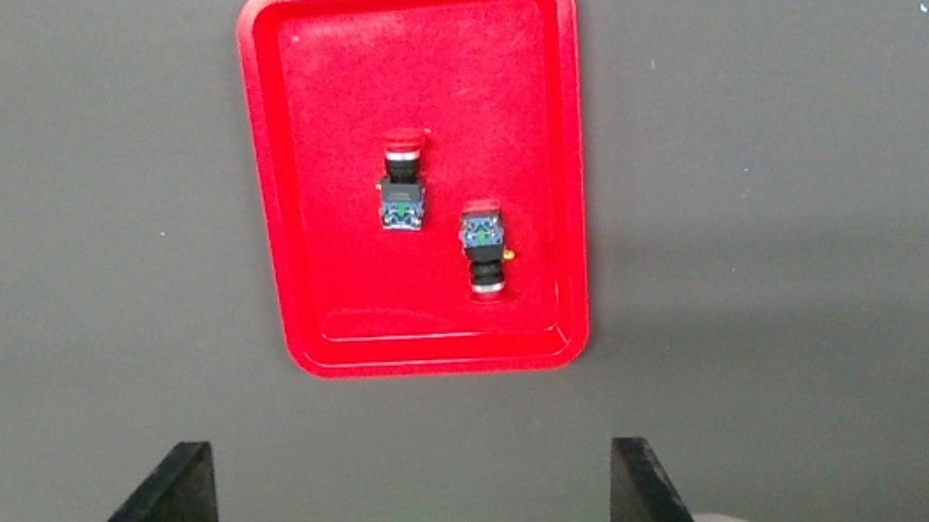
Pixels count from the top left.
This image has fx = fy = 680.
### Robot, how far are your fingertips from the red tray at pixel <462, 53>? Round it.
0.44m

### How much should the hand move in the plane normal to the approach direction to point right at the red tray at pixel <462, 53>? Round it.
0.01m right / 0.17m up

